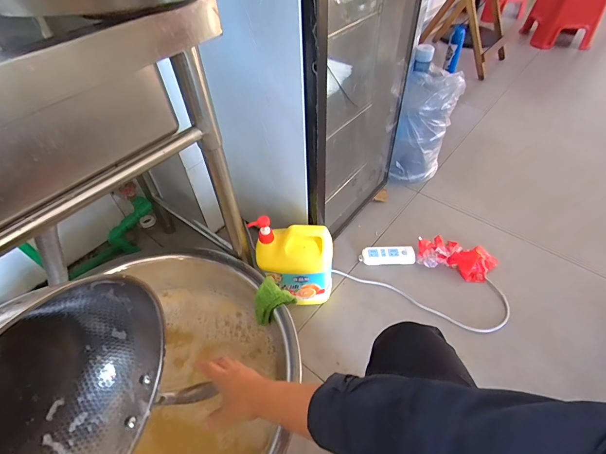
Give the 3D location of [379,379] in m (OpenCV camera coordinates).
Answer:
(0.087, 0.175, 0.382)

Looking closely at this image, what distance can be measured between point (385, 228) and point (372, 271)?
0.23 m

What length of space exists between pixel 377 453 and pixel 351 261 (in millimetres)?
697

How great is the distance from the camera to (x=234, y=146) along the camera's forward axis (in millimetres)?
880

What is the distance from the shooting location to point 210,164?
631 millimetres

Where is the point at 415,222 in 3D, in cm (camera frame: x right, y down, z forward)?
(40.2, -1.5, 119.2)

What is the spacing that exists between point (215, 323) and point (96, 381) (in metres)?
0.41

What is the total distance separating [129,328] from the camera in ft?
1.45

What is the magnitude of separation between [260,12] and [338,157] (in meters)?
0.61

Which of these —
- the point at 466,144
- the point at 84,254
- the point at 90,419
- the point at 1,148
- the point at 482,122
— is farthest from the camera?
the point at 466,144

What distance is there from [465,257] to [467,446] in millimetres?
778

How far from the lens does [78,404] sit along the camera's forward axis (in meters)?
0.42

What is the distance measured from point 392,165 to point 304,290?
22.23 inches

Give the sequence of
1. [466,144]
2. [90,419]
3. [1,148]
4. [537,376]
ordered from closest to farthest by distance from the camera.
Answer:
[1,148] → [90,419] → [537,376] → [466,144]

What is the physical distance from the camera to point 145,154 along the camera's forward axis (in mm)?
526

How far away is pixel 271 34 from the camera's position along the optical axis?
1.962 ft

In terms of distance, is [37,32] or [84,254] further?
[84,254]

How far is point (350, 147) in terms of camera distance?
1091mm

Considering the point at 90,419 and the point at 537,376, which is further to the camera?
the point at 537,376

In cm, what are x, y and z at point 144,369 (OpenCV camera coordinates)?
(-21.9, 19.6, 45.8)

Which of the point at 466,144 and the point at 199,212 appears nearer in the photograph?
the point at 199,212

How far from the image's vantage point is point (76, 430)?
413 millimetres

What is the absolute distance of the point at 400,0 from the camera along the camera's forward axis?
2.580ft
